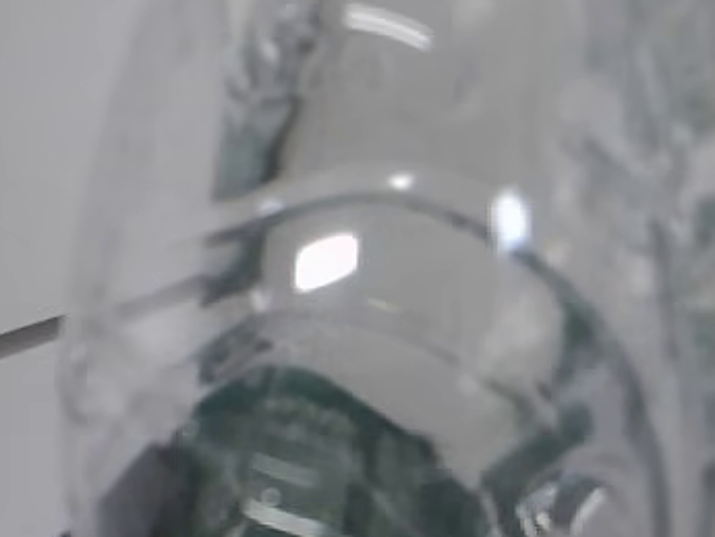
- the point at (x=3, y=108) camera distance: 34.5 cm
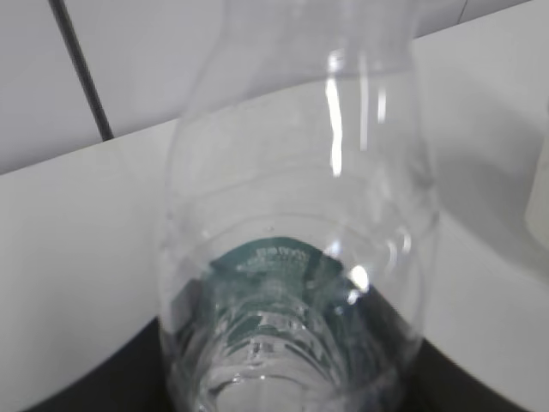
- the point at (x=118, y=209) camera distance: 30.5 cm
